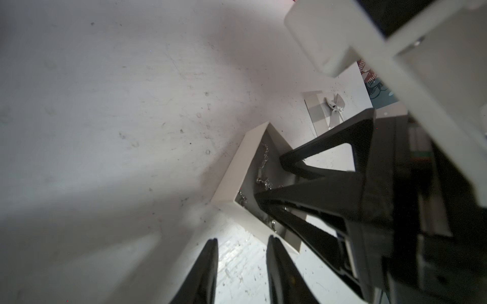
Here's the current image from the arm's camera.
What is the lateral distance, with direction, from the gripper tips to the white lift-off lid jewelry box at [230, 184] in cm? left by 0.8 cm
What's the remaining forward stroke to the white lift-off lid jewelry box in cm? 3.6 cm
